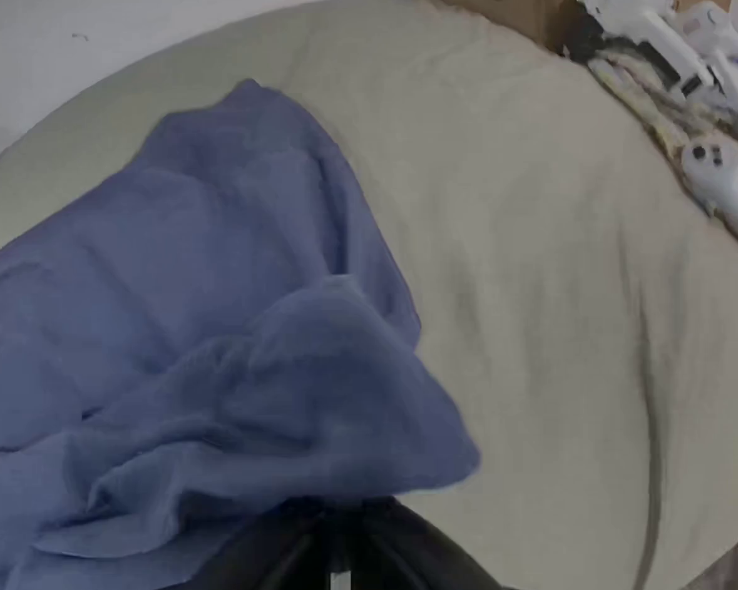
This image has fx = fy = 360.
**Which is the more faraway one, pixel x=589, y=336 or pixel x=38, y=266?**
Pixel x=38, y=266

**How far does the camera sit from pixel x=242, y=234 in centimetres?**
20.3 centimeters

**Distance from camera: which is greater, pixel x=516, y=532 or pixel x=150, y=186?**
Pixel x=150, y=186

